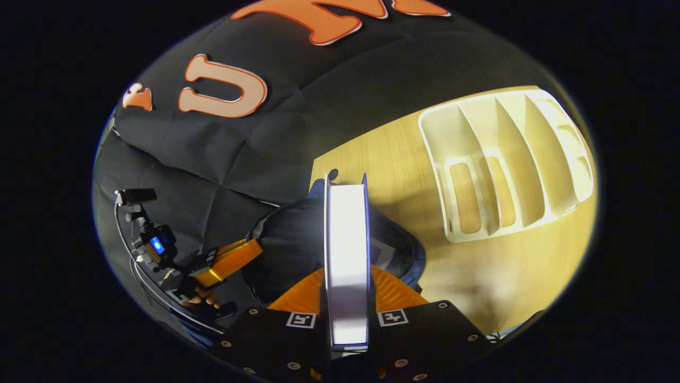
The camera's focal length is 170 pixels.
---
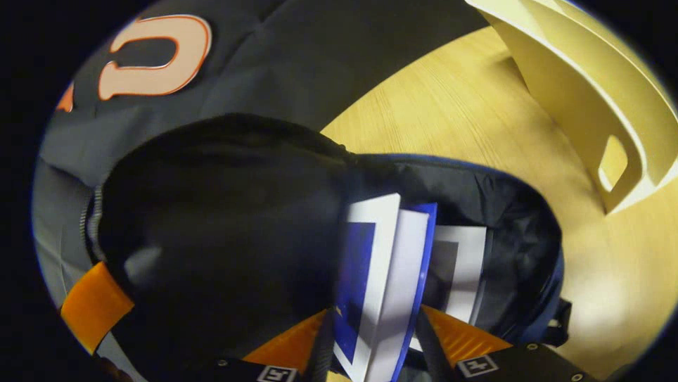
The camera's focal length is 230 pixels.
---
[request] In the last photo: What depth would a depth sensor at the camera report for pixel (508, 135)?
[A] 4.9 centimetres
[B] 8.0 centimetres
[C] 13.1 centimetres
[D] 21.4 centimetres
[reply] D
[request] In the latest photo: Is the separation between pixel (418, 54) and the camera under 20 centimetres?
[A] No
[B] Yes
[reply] A
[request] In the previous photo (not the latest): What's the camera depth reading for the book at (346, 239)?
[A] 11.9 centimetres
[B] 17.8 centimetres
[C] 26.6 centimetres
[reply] A
